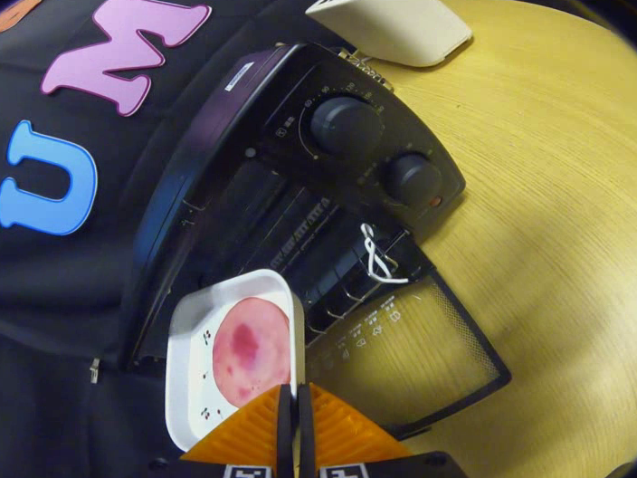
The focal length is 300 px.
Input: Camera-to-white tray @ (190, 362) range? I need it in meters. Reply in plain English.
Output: Approximately 0.209 metres.
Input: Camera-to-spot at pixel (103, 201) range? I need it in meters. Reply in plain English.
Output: Approximately 0.611 metres.
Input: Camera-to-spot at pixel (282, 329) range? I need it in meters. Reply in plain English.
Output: Approximately 0.161 metres.
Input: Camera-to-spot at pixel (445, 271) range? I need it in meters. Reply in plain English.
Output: Approximately 0.231 metres.
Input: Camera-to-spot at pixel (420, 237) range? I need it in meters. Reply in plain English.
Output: Approximately 0.250 metres.
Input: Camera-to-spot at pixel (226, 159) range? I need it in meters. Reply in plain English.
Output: Approximately 0.140 metres.
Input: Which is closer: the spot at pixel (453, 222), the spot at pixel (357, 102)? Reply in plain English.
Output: Going with the spot at pixel (357, 102).
